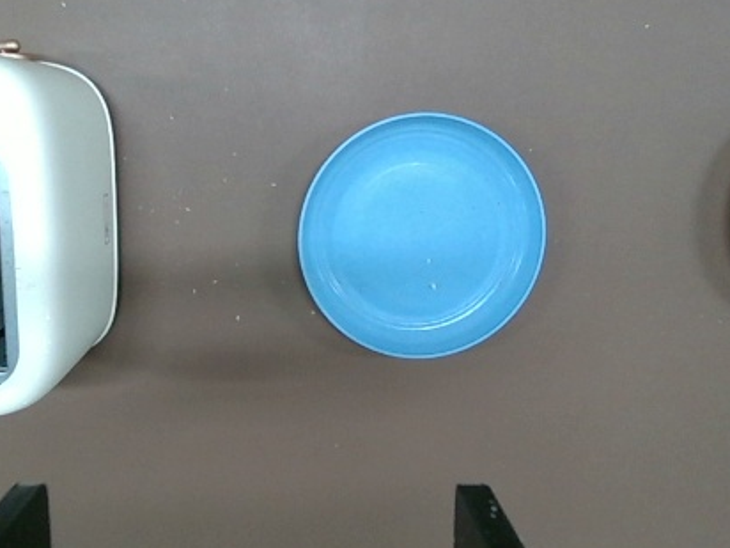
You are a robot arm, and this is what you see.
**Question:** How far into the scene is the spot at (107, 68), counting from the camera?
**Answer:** It's about 519 millimeters away.

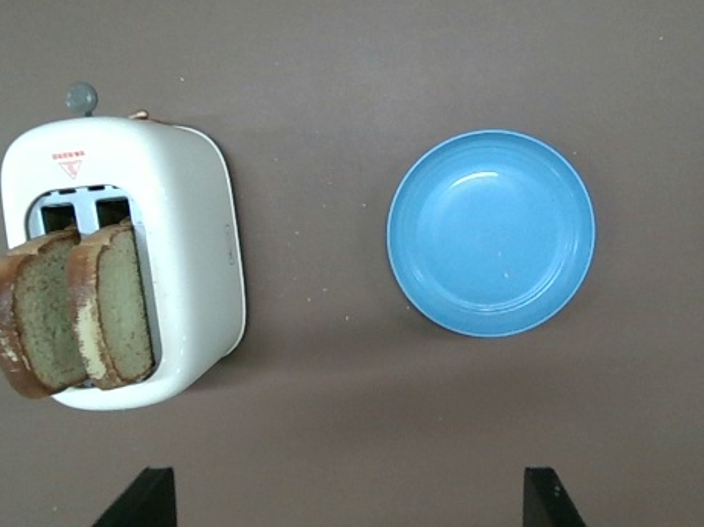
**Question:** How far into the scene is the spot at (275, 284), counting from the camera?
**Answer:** It's about 605 millimeters away.

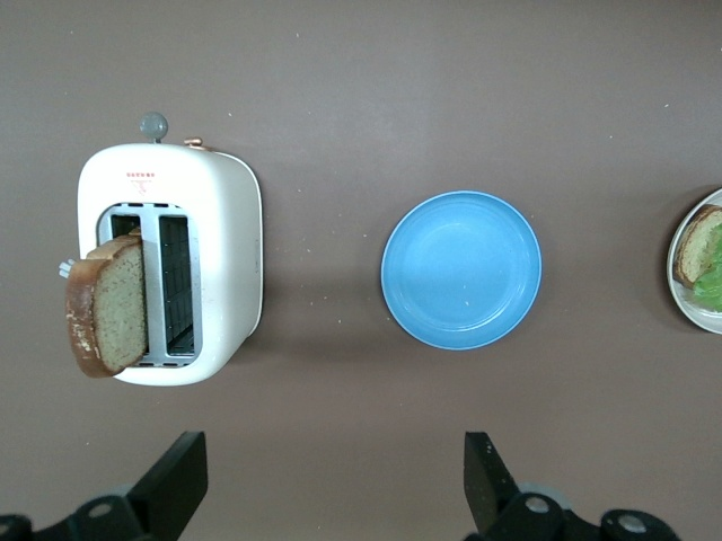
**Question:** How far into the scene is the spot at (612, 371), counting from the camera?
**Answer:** It's about 591 millimeters away.

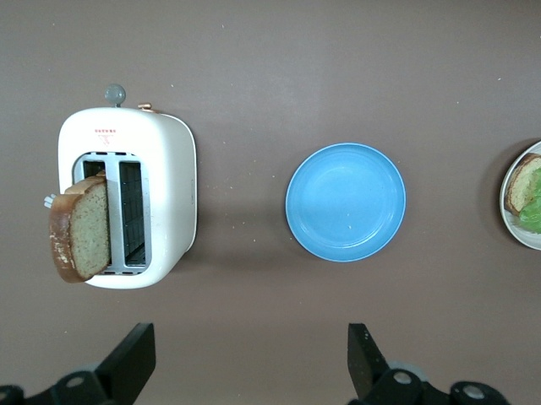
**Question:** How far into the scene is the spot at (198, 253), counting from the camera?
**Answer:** It's about 570 millimeters away.

